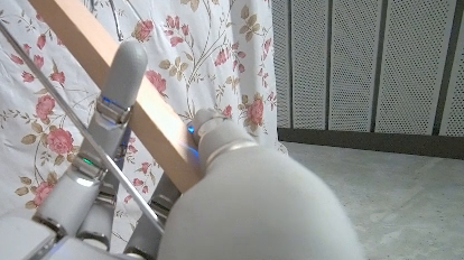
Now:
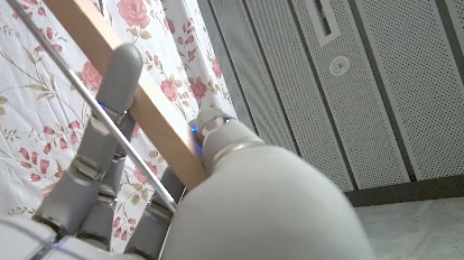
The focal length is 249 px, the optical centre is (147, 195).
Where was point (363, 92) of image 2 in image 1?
[433, 14]
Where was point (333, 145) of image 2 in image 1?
[369, 76]
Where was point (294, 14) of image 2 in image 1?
out of view
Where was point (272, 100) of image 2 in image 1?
[322, 2]
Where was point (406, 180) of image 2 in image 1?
[427, 133]
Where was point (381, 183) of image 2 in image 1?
[401, 130]
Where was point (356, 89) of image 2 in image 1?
[428, 8]
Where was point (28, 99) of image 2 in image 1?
out of view
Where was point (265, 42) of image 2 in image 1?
out of view
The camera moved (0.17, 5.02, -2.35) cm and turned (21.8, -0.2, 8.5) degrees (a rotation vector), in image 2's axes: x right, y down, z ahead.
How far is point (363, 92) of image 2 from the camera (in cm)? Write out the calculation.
Match in image 1: (433, 14)
Lens distortion: small, but non-square pixels can throw off triangulation
Estimated depth ≈ 104.8 cm
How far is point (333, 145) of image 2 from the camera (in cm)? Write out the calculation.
Match in image 1: (369, 76)
Lens distortion: small, but non-square pixels can throw off triangulation
Estimated depth ≈ 120.9 cm
